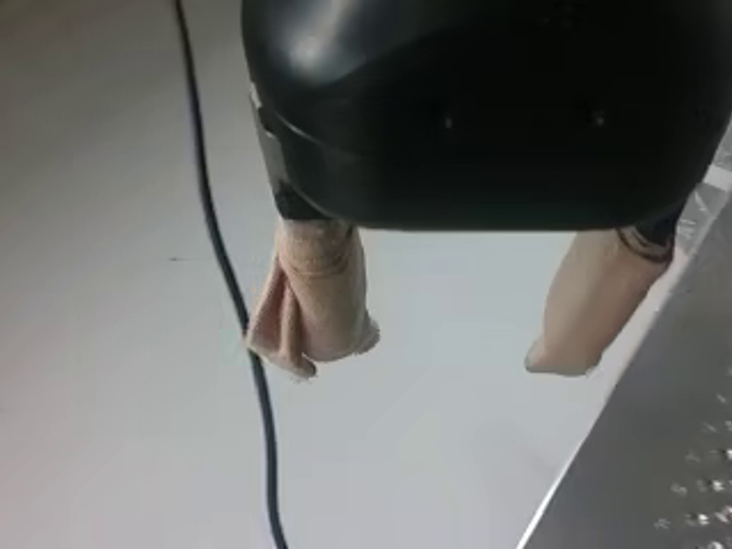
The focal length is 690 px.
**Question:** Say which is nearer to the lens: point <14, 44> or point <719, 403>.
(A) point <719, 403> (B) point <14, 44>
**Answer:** (A)

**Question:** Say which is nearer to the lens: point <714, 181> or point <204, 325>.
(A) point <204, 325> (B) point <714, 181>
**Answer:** (B)

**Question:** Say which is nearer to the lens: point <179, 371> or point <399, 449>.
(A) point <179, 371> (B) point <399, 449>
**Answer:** (B)

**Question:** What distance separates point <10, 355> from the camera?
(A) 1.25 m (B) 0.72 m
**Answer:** (A)

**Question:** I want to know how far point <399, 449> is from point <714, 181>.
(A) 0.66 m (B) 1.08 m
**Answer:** (A)

